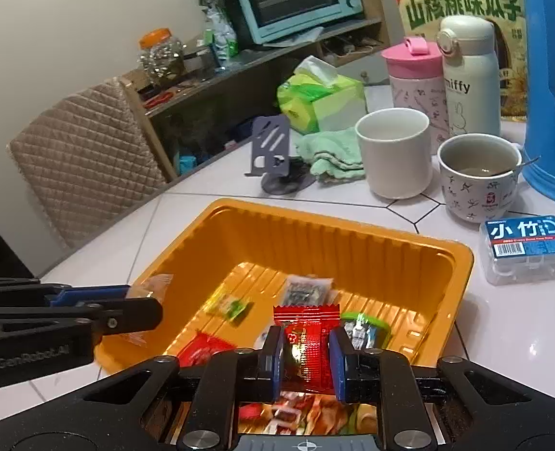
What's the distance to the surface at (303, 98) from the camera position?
Roughly 54.0 centimetres.
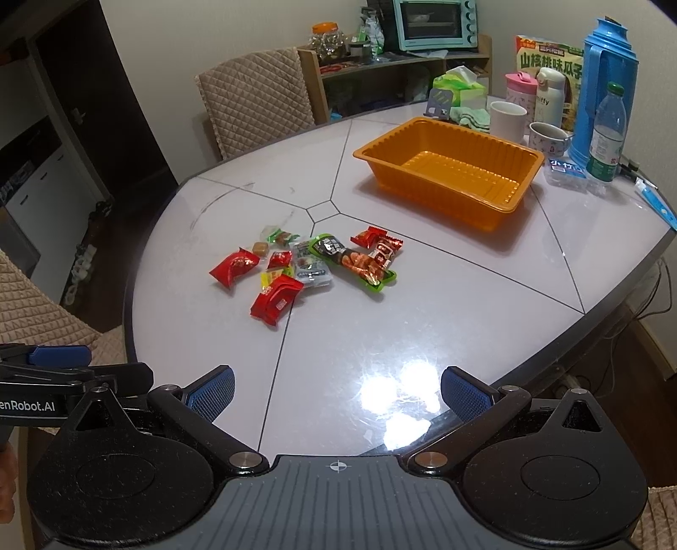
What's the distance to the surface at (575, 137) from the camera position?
Roughly 49.1 centimetres.
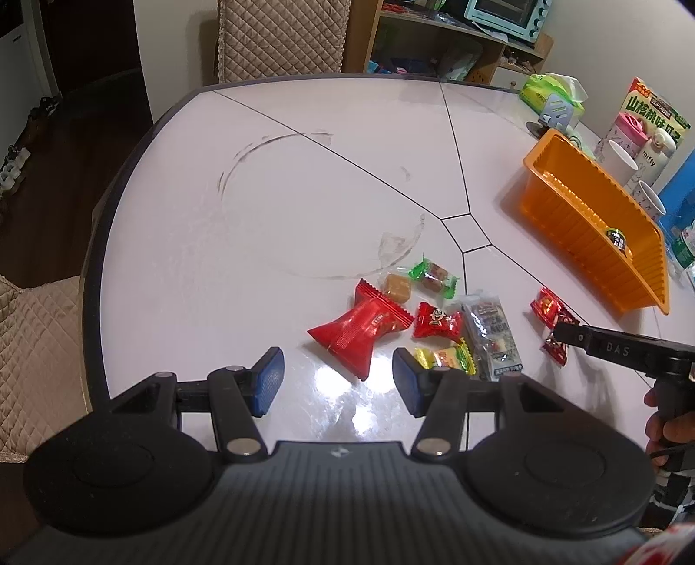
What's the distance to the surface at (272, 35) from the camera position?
Roughly 82.3 centimetres.
